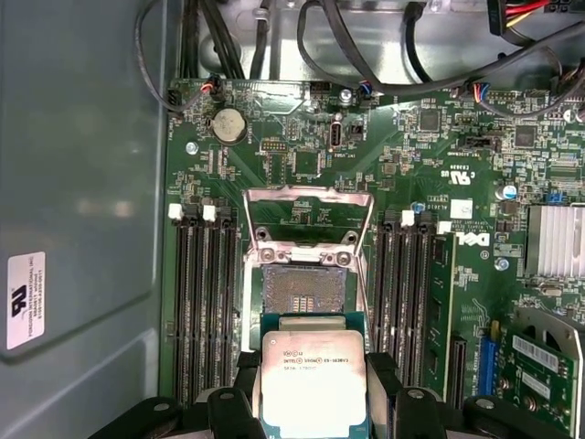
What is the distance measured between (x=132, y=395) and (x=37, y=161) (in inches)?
5.87

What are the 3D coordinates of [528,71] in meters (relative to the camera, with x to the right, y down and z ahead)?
(0.151, -0.097, 0.229)

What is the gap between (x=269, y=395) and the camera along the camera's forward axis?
141mm

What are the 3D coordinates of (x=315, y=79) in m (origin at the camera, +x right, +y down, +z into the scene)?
(0.015, -0.094, 0.235)

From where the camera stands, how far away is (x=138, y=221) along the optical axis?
20.1 centimetres

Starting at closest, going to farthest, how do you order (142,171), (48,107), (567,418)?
(48,107) → (567,418) → (142,171)

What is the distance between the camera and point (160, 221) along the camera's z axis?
0.740 ft

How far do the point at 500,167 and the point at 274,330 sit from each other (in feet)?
0.56

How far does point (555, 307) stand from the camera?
220 millimetres

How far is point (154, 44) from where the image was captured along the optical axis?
8.15 inches

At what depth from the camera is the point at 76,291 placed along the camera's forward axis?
0.486 feet

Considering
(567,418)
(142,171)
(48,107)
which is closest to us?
(48,107)

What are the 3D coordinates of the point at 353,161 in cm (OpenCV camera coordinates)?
(3.8, -3.9, 22.3)

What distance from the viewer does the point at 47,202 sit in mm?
128

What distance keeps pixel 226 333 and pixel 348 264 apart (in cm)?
8.9

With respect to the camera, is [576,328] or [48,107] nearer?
[48,107]

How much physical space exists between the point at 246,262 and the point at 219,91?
105 mm

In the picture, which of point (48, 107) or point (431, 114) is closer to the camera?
point (48, 107)

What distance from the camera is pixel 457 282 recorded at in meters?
0.22

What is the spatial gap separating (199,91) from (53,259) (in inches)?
4.74

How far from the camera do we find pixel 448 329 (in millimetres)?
191

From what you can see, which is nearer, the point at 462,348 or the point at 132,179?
the point at 132,179

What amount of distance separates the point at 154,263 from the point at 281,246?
0.08m
